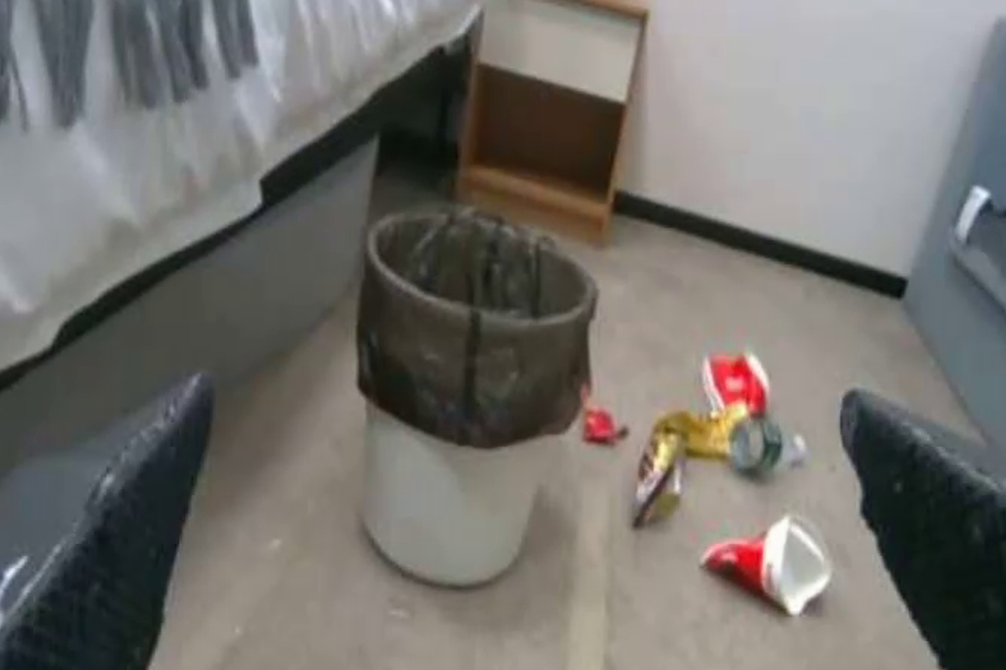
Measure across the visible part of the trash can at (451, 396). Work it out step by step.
Actual span ≈ 23.2 cm
Opposite edges: (361, 389), (579, 408)
Apparent span = √((579 − 361)² + (408 − 389)²) = 219 px
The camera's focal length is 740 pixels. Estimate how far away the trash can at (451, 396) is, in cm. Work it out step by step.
Depth = focal length × actual span / apparent span = 740 × 23.2 / 219 = 78.4 cm
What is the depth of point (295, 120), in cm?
94.8
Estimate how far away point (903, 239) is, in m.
1.92
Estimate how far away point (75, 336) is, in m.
0.73
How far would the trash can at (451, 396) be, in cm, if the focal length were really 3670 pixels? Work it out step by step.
Depth = focal length × actual span / apparent span = 3670 × 23.2 / 219 = 388.8 cm
